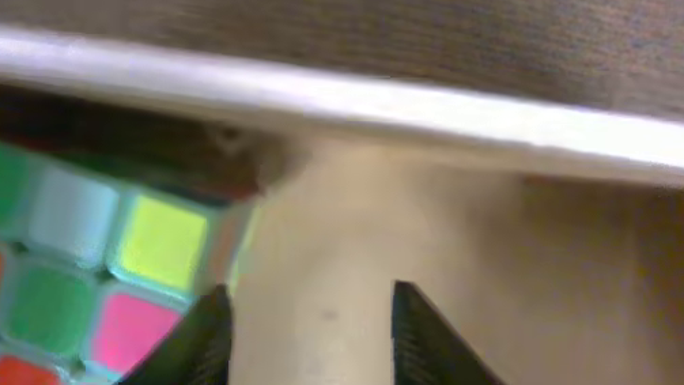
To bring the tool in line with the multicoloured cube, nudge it left.
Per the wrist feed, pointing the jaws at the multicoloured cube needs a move up.
